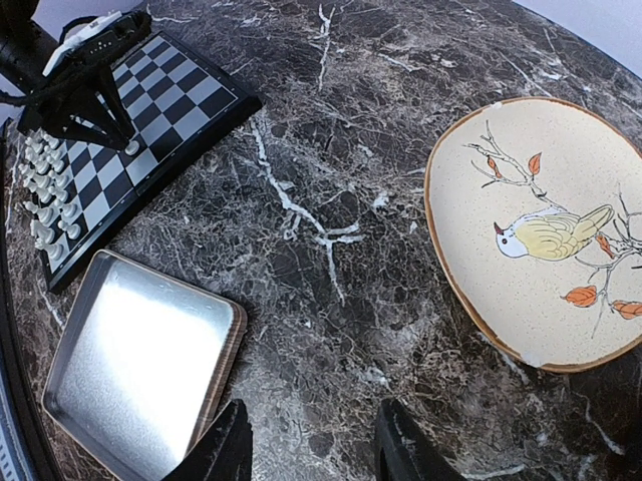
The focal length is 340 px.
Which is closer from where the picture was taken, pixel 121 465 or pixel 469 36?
pixel 121 465

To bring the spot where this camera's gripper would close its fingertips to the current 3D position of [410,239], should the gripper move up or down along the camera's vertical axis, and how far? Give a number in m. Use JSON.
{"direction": "up", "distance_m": 0.053}

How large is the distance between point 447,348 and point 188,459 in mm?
173

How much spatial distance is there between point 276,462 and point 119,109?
0.318m

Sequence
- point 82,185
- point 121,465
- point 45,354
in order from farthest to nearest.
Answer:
point 82,185, point 45,354, point 121,465

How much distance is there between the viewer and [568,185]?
199 millimetres

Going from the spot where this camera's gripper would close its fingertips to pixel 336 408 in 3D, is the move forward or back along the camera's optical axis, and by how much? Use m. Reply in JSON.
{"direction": "forward", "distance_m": 0.102}

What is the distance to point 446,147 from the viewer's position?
8.65 inches

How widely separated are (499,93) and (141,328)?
1.185 ft

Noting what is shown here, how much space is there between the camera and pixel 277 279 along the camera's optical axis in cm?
23.8

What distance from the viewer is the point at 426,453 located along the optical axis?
63 millimetres

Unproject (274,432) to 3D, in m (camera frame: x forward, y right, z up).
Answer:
(0.197, -0.024, -0.123)

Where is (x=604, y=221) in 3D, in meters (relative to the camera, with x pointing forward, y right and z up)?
(0.182, 0.207, 0.014)

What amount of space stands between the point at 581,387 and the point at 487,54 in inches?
11.80

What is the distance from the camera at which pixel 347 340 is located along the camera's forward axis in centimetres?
21.1

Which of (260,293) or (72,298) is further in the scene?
(72,298)

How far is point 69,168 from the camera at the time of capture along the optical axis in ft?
1.099

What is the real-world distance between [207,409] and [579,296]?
25.6cm

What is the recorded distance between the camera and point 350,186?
252 mm

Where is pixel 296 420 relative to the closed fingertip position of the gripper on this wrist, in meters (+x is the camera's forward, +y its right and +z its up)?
(0.104, -0.010, -0.061)

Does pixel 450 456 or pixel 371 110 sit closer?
pixel 450 456

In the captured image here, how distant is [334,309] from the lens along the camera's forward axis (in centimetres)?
22.1

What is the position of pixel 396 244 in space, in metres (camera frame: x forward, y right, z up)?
(0.227, 0.057, -0.002)

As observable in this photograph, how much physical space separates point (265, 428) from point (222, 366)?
5.0cm

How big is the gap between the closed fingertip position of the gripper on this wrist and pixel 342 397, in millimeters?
115

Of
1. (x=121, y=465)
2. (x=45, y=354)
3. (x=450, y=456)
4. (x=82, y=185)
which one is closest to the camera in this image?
(x=450, y=456)

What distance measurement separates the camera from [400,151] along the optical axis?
0.253 metres
